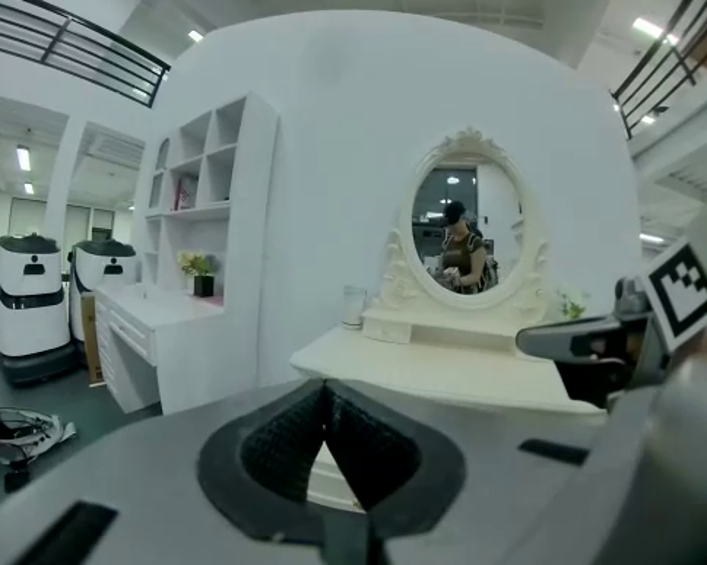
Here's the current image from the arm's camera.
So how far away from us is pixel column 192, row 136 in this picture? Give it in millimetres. 1091mm
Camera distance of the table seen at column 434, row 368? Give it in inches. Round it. 23in
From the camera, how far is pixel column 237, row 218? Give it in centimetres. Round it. 91cm
